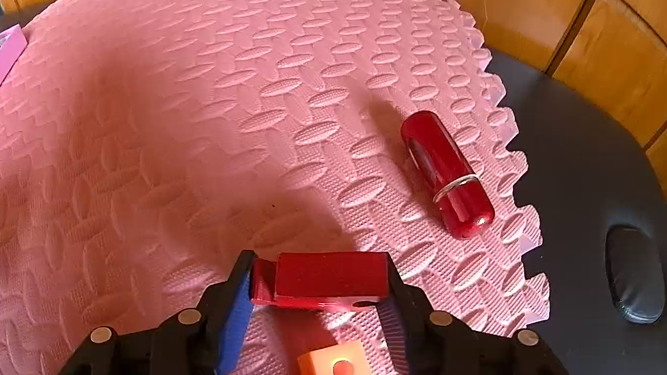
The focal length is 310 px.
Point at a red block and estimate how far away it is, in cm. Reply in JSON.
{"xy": [311, 280], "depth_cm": 9.3}
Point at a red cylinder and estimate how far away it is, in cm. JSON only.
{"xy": [460, 197], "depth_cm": 13.1}
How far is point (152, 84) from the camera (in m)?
0.181
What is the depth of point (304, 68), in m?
0.201
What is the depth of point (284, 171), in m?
0.154
